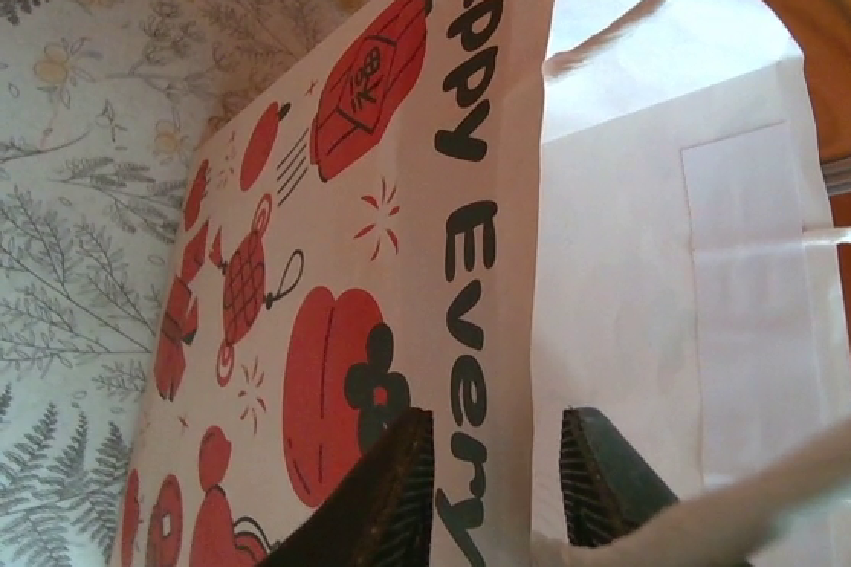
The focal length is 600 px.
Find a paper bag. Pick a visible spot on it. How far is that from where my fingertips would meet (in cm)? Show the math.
Where the fingertips would meet: at (500, 434), depth ≈ 9.6 cm
Paper bag: at (368, 275), depth ≈ 14.2 cm
Ahead = object depth − fingertip depth = 14.2 − 9.6 = 4.6 cm
Right of the fingertips ≈ -3.0 cm
Down from the fingertips ≈ -2.2 cm
Distance = √(ahead² + right² + down²) = √(4.6² + (-3.0)² + (-2.2)²) = 5.9 cm
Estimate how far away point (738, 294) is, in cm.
21.4
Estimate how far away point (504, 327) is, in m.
0.10
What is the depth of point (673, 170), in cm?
23.0
